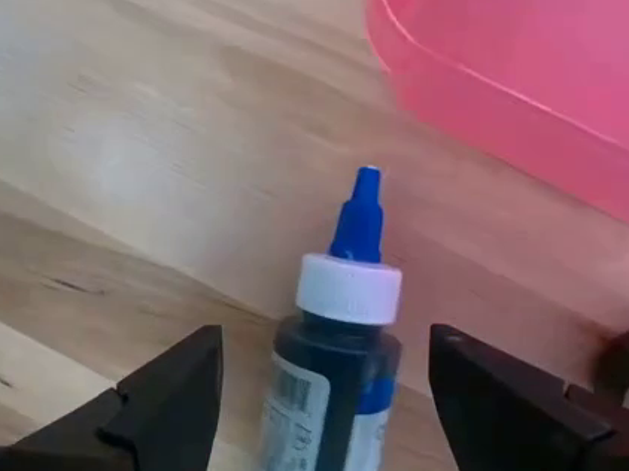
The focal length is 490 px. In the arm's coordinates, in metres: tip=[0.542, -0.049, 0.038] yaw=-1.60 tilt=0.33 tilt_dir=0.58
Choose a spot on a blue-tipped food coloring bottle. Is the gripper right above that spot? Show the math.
Blue-tipped food coloring bottle: at (336, 365)
Going straight down, the gripper lands at: (337, 327)
Offset right in the picture ≈ 0.000 m
Offset up in the picture ≈ -0.009 m
Picture right, in the arm's axes = (cos(yaw), sin(yaw)) = (cos(-1.60), sin(-1.60)) = (-0.029, -1.000)
Picture up, in the arm's axes = (-sin(yaw), cos(yaw)) = (1.000, -0.029)
Move = offset right · picture right + offset up · picture up = 0.000 · (-0.029, -1.000) + (-0.009) · (1.000, -0.029) = (-0.009, 0.000) m
New position = tip + move = (0.542, -0.049) + (-0.009, 0.000) = (0.533, -0.049) m
Length of the move = √((-0.009)² + 0.000²) = 0.009 m
Lined up (within 0.02 m)? 0.009 < 0.02, so yes
